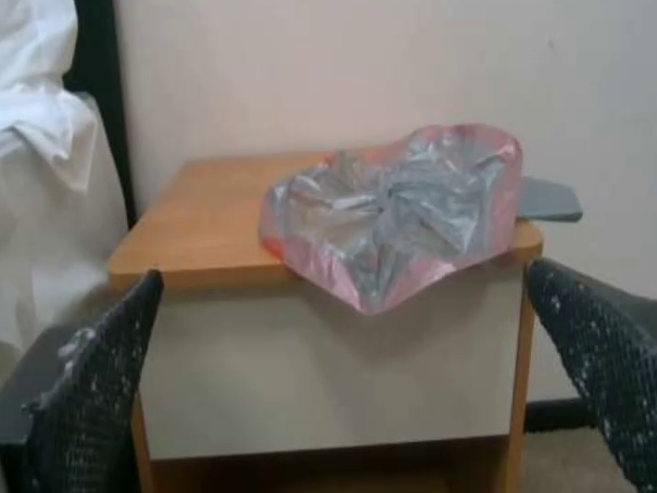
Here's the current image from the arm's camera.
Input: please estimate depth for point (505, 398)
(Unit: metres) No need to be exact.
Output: 0.47 metres
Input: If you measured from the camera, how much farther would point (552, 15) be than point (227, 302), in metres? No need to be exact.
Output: 0.27 metres
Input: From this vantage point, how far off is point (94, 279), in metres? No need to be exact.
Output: 0.49 metres
